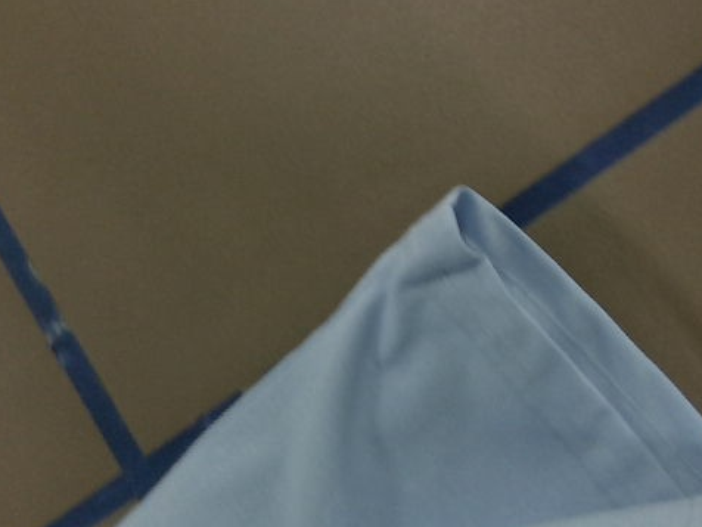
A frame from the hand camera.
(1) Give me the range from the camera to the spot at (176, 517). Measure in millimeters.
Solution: Approx. 229 mm
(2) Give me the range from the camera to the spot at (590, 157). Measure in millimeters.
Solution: Approx. 212 mm
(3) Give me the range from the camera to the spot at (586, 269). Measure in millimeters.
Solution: Approx. 210 mm
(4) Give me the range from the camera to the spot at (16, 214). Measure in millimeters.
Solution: Approx. 263 mm
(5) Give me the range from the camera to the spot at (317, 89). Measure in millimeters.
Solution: Approx. 236 mm
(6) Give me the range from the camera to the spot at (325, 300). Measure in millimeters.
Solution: Approx. 230 mm
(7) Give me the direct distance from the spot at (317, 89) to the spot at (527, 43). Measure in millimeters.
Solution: Approx. 72 mm
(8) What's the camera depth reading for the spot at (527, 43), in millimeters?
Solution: Approx. 219 mm
